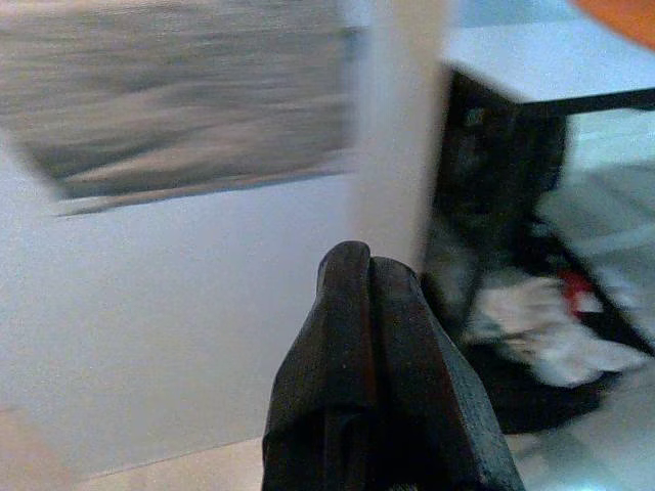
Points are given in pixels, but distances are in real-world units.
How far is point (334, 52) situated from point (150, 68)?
0.514 ft

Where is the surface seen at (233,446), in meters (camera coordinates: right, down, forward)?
(-0.210, 0.414, 0.854)

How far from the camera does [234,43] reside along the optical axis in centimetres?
34.4

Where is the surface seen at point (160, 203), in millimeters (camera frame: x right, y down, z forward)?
(-183, -46, 432)

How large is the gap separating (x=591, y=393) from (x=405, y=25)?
0.831 m

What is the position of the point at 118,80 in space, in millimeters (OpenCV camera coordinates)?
(-177, -136, 333)

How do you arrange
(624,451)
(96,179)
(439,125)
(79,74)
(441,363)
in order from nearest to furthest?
(441,363), (79,74), (96,179), (439,125), (624,451)

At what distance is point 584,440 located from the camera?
33.77 inches

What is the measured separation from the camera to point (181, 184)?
1.375 ft

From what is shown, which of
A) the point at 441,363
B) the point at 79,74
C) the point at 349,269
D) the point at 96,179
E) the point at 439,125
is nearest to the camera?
the point at 441,363

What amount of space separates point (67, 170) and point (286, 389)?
0.406 meters

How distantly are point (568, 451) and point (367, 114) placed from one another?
0.826 meters

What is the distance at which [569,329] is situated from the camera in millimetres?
828

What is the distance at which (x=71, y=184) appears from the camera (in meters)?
0.391

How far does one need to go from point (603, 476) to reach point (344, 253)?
3.248 feet

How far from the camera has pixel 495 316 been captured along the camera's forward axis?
2.788 ft

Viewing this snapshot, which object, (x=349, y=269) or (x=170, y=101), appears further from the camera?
(x=170, y=101)

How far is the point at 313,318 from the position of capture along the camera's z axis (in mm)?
74

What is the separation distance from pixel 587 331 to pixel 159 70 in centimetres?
87.2

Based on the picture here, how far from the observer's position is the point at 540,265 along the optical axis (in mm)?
921

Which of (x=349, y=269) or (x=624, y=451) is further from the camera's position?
(x=624, y=451)

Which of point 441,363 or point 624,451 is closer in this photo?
point 441,363

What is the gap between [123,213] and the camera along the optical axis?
16.92 inches
